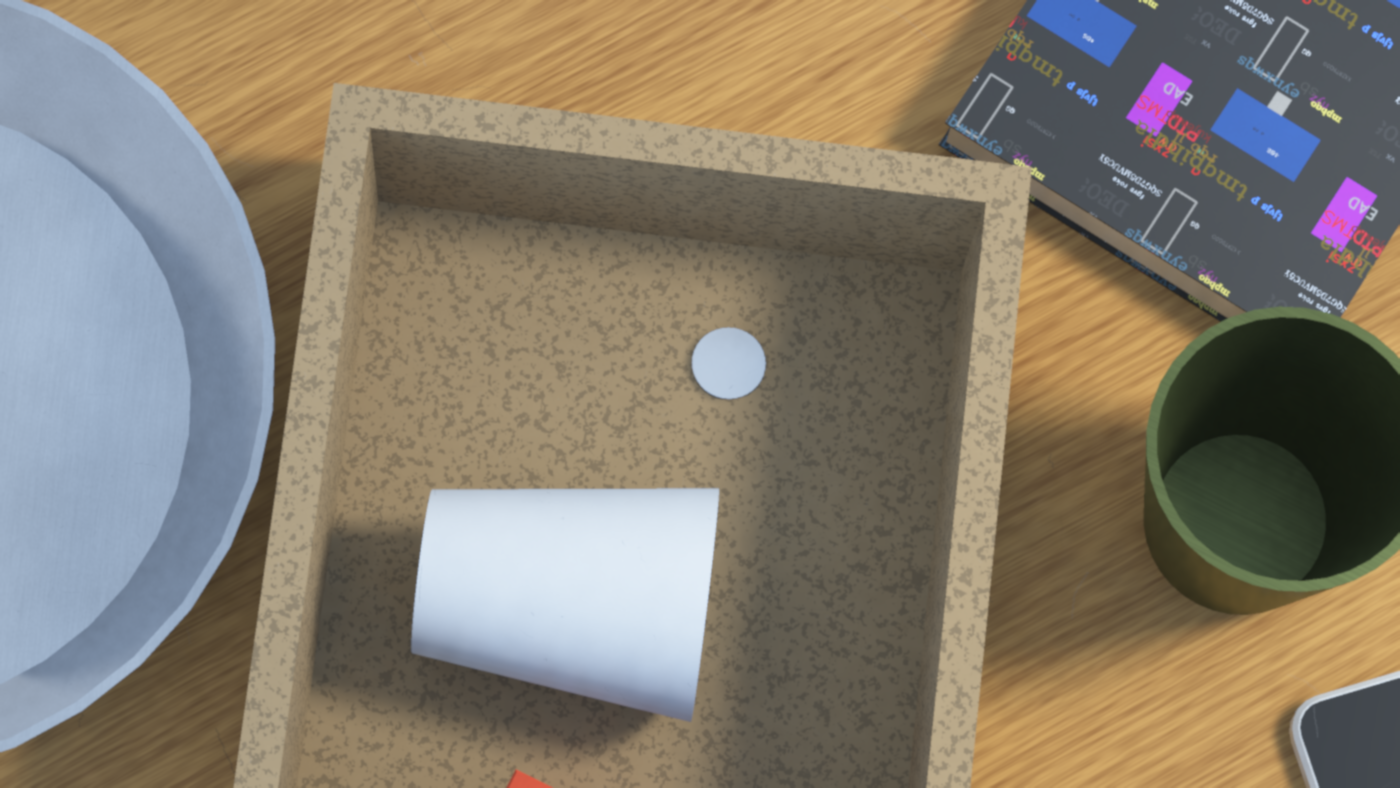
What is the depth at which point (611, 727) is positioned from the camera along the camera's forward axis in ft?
4.156

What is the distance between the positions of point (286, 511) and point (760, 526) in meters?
0.154

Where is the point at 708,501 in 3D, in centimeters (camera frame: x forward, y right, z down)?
(122.8, 0.2, 3.0)

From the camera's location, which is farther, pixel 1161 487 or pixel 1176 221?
pixel 1176 221

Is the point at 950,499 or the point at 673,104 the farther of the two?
the point at 673,104

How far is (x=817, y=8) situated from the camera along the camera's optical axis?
132.7cm

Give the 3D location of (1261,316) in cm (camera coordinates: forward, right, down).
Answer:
(121.2, 15.6, -2.2)

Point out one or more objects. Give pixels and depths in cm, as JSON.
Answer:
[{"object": "cup", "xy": [571, 589], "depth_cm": 121.3}]

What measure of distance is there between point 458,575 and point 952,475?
0.471ft

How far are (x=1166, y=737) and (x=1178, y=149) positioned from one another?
0.574ft

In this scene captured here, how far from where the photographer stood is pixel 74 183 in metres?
1.300

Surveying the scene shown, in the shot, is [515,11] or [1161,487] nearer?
[1161,487]

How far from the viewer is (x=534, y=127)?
1236 millimetres

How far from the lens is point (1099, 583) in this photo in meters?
1.286

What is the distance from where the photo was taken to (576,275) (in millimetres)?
1300

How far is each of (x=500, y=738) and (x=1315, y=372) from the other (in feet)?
0.846

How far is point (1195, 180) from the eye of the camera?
1.295m

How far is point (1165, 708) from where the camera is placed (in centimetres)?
127.8
